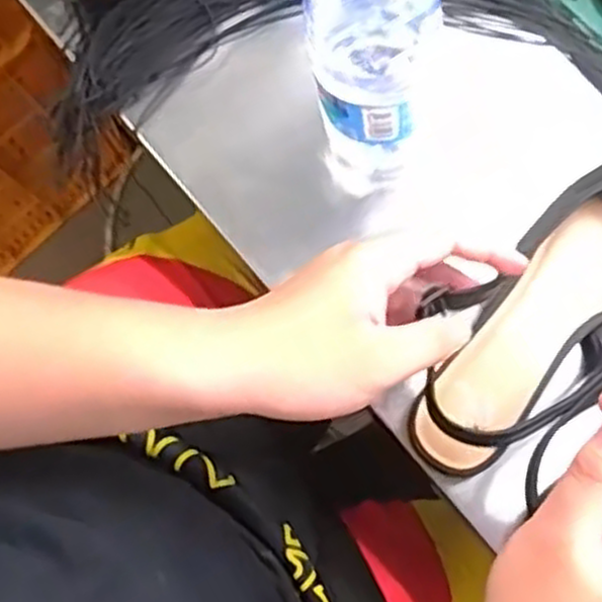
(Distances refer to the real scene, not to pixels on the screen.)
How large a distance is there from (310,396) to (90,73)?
0.906ft

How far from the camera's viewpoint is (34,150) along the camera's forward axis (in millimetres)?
1181

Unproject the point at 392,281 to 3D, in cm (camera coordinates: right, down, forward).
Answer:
(4.5, -0.9, 37.6)

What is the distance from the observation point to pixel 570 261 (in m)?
0.46

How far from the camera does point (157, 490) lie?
1.575ft

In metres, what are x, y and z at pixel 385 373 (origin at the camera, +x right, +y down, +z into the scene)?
(0.041, 0.034, 0.367)

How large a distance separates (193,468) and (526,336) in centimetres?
22.4

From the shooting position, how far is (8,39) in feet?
3.28

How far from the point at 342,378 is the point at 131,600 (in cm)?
14.2

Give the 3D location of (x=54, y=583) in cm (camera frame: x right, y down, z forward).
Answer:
(-10.6, 12.4, 36.3)

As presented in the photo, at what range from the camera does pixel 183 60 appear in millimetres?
534

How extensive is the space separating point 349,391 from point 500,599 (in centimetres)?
11.5

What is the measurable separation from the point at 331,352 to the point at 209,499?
0.604 ft

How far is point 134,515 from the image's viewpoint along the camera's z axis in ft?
1.44

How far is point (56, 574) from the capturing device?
369 mm

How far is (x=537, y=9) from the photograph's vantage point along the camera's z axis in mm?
524

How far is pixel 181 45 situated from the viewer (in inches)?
21.13

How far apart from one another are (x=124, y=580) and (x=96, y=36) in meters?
0.34
